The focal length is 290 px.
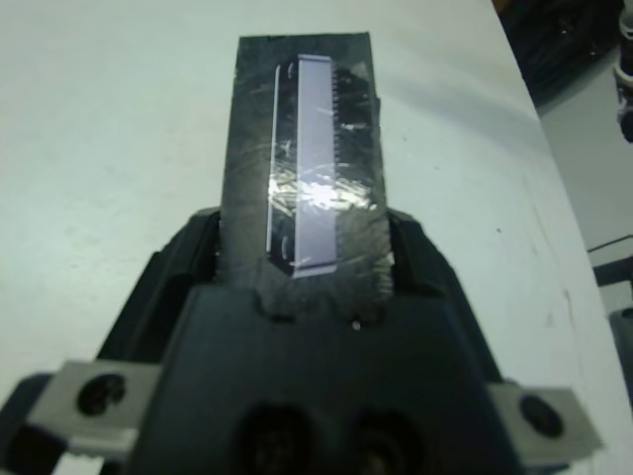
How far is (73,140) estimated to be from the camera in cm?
13.2

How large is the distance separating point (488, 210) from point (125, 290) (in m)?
0.246

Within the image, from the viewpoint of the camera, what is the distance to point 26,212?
11.1 cm

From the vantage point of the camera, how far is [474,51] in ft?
1.236

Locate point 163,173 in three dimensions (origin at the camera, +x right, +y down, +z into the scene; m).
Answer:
(-0.067, -0.032, 0.141)

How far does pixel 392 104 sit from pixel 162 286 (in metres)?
0.237

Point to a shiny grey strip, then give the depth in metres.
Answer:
(316, 149), 0.098 metres

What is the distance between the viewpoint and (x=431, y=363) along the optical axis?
0.156 feet

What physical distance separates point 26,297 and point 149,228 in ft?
0.156

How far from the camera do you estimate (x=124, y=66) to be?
0.532 ft

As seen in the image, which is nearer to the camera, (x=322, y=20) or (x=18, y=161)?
(x=18, y=161)

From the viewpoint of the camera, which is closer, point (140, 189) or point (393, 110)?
point (140, 189)

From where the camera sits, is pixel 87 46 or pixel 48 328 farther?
pixel 87 46

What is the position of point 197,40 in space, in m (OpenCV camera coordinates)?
(-0.071, -0.135, 0.196)

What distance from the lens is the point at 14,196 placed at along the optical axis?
11.2cm

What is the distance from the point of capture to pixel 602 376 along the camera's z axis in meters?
0.194

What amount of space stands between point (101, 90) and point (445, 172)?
9.14 inches

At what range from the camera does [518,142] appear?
299 millimetres
